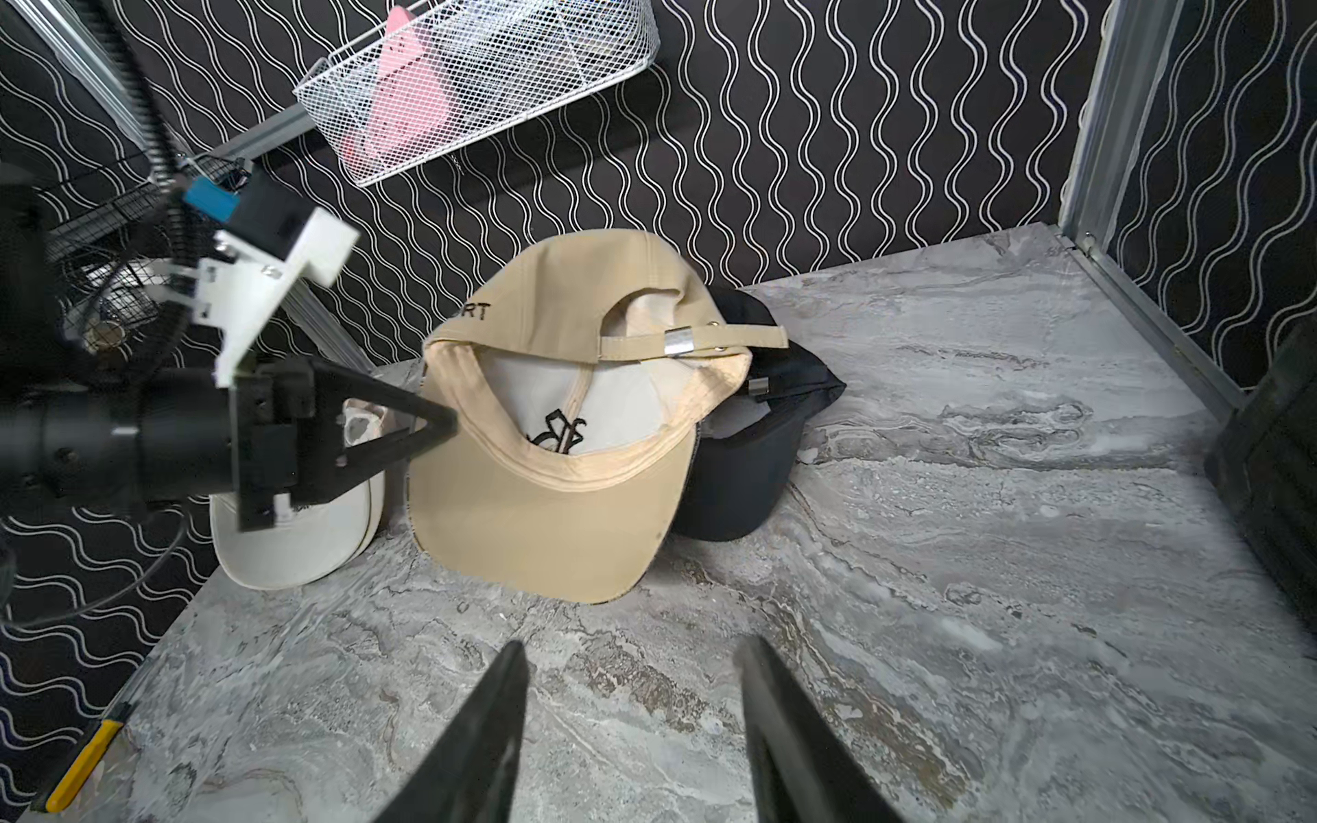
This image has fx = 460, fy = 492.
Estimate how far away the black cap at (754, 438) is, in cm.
44.1
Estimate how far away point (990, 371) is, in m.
0.450
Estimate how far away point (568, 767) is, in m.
0.338
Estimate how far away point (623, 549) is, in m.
0.312
